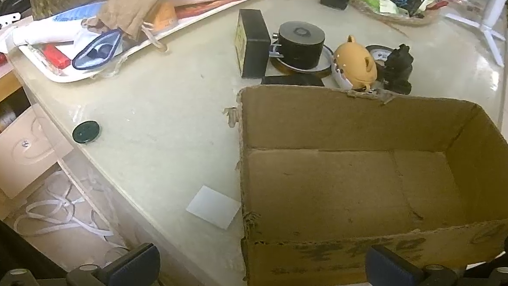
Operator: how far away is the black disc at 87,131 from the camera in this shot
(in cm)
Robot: 29.6 cm from the camera.
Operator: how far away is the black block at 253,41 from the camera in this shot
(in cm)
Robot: 32.8 cm from the camera.
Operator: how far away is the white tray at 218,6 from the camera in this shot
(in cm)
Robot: 45.6 cm from the camera.
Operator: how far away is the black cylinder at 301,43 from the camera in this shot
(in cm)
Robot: 36.0 cm from the camera.
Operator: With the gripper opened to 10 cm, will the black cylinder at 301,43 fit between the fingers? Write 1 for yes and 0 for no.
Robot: 1
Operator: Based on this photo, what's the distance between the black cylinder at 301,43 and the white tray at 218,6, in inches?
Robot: It comes to 7.2 in.
